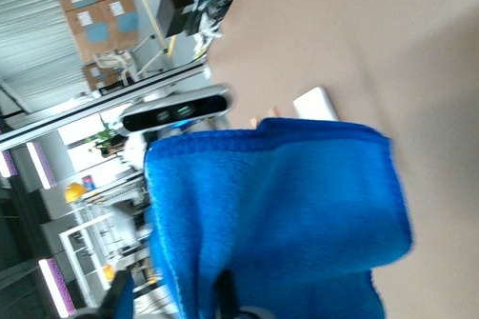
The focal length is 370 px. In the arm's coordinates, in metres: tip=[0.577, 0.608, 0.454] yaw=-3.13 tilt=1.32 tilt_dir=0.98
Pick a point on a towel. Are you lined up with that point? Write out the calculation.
Towel: at (289, 212)
Going straight down, the gripper lands at: (172, 289)
Offset right in the picture ≈ -0.005 m (as if seen from straight overhead; perspective puts the point's pixel right of the landing spot)
Offset up in the picture ≈ 0.015 m
Picture right, in the arm's axes = (cos(yaw), sin(yaw)) = (cos(-3.13), sin(-3.13)) = (-1.000, -0.012)
Picture up, in the arm's axes = (-sin(yaw), cos(yaw)) = (0.012, -1.000)
Move = offset right × picture right + offset up × picture up = -0.005 × (-1.000, -0.012) + 0.015 × (0.012, -1.000) = (0.005, -0.015) m
Goal = tip + move = (0.577, 0.608) + (0.005, -0.015) = (0.582, 0.593) m
Length of the move = √(0.005² + (-0.015)²) = 0.016 m
Lined up (within 0.02 m)? 0.016 < 0.02, so yes
